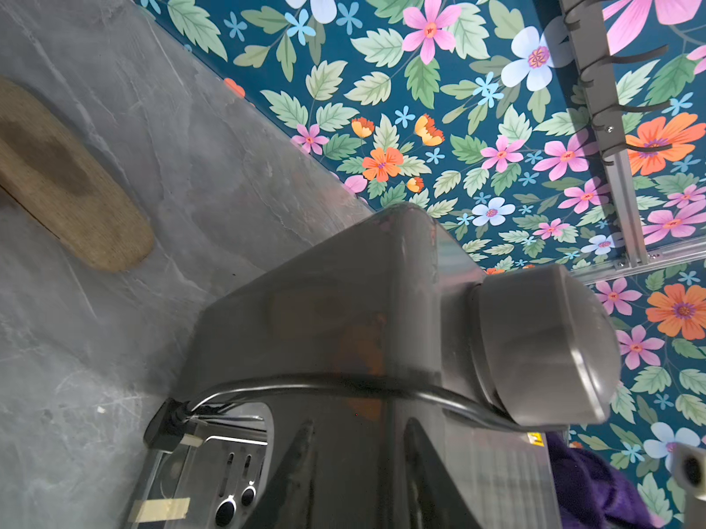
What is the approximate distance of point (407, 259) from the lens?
13.0 centimetres

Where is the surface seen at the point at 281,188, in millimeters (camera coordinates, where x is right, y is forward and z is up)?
(-109, 460, 110)

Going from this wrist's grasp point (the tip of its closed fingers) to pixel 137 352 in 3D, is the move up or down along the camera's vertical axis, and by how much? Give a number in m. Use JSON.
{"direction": "down", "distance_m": 0.024}

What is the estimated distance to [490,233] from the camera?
2.257ft

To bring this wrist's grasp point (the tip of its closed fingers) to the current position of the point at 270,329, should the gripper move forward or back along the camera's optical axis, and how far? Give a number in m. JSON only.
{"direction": "forward", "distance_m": 0.094}

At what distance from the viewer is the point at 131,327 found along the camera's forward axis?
28.1 centimetres

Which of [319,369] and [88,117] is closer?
[319,369]

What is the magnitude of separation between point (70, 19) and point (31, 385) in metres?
0.34

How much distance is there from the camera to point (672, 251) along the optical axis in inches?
25.82

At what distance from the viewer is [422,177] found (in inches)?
22.42

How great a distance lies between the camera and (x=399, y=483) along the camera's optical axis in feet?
0.29

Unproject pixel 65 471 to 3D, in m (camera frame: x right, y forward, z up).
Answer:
(-0.212, 0.228, -0.144)

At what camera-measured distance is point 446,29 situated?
1.230 ft

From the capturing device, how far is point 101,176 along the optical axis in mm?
267

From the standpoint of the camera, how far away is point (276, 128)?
488 millimetres

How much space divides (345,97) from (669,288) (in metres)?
0.83

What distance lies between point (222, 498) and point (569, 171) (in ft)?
2.21

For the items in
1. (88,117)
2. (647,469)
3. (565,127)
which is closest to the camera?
(88,117)

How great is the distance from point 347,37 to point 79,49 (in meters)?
0.29

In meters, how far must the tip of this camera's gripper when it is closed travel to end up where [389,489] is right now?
0.02

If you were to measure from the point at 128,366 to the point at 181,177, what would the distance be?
19.7 centimetres

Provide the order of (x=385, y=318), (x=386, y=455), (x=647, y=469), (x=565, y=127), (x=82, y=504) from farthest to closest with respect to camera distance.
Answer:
(x=647, y=469) > (x=565, y=127) > (x=82, y=504) > (x=385, y=318) > (x=386, y=455)

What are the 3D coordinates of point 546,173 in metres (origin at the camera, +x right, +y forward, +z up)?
(0.362, 0.538, 0.159)

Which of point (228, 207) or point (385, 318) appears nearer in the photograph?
point (385, 318)

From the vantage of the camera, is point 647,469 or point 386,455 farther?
point 647,469

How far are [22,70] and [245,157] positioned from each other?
20.8cm

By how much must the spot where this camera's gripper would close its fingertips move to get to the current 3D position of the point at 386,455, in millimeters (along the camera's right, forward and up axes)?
(7, 0, -7)
